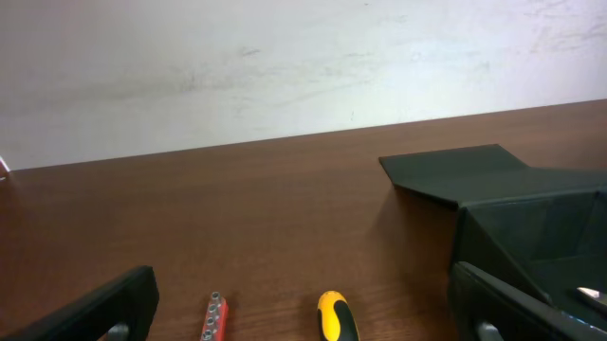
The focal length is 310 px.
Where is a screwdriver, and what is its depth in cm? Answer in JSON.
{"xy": [336, 318], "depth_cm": 23.8}
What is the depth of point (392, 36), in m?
0.561
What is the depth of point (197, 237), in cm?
38.8
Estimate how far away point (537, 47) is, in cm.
59.5
